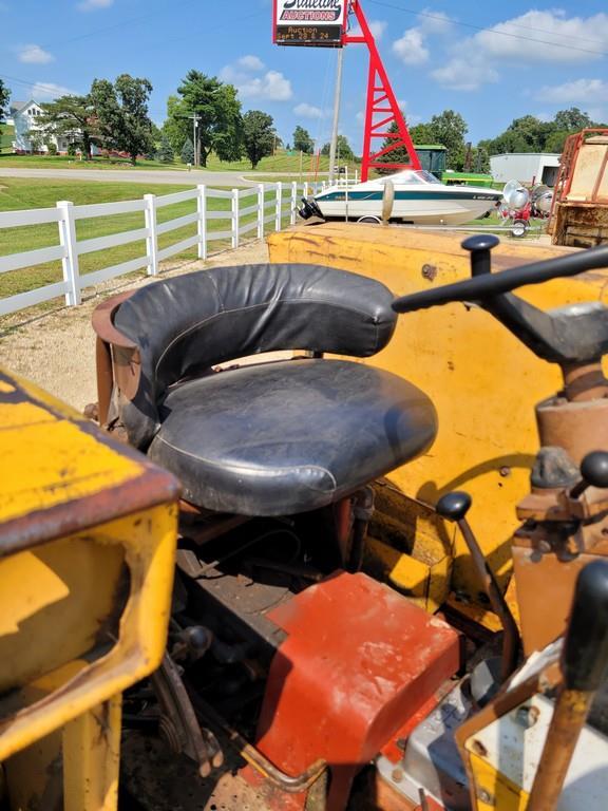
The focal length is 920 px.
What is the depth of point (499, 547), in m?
1.661
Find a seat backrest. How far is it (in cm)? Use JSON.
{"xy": [243, 323], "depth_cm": 167.0}
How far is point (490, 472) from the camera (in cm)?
165.3
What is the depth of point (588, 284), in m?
1.467
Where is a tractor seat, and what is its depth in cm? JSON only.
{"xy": [268, 401], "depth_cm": 147.8}
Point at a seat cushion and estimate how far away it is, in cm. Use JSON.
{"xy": [289, 433], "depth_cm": 136.3}
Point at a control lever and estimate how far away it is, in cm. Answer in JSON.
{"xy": [486, 577], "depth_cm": 126.6}
